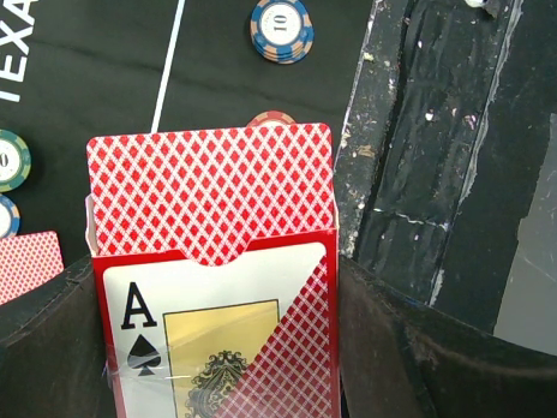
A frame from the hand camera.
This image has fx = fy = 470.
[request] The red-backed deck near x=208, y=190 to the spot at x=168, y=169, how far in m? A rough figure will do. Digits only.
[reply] 0.01
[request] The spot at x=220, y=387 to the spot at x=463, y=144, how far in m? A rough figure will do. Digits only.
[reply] 0.30
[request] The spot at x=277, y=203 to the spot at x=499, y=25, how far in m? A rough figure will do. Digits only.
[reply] 0.32
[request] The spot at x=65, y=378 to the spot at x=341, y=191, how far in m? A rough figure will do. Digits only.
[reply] 0.29
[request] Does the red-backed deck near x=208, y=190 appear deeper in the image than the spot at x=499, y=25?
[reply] No.
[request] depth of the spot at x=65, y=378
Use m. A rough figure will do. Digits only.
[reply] 0.10
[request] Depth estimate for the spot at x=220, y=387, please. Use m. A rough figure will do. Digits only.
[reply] 0.13
